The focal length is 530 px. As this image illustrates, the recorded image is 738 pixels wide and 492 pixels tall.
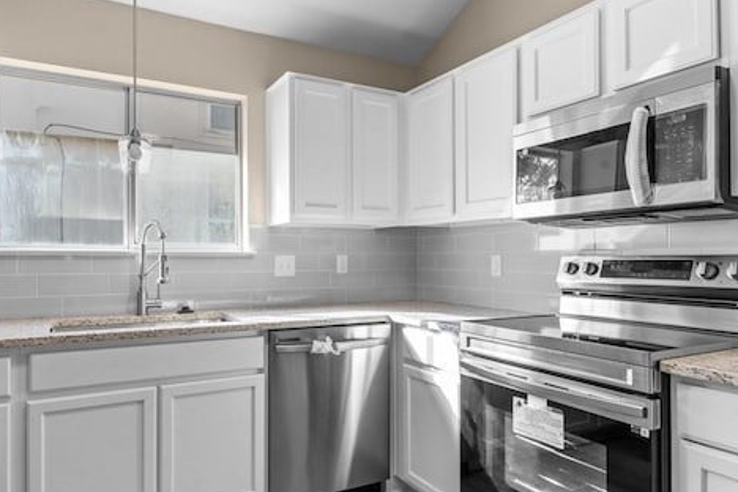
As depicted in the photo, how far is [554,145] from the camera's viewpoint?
2.14 m

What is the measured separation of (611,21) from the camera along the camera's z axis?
2040 millimetres

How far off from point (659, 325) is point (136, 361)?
78.8 inches

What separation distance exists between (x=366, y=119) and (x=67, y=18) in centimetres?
161

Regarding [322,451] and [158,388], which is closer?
[158,388]

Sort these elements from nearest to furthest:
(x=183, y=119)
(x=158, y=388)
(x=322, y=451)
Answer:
(x=158, y=388)
(x=322, y=451)
(x=183, y=119)

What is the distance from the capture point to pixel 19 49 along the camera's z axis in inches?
95.8

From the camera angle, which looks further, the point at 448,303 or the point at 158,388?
the point at 448,303

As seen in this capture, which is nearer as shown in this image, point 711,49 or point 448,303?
point 711,49

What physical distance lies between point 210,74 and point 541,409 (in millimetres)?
2391

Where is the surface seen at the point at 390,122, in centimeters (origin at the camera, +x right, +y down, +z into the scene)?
(12, -72, 311)

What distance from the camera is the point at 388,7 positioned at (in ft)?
10.1

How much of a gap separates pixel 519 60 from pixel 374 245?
1.45m

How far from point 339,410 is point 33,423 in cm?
126

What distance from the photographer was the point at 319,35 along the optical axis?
317 cm

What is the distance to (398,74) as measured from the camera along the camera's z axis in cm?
354

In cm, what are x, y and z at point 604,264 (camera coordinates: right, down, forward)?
(97, 8, 227)

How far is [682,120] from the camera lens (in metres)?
1.76

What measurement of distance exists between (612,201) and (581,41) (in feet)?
2.21

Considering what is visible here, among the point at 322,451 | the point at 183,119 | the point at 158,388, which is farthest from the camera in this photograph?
the point at 183,119

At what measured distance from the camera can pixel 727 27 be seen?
173 centimetres

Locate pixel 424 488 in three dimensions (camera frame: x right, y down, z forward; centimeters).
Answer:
(25, 111, 243)

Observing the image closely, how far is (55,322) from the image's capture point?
2.36 meters
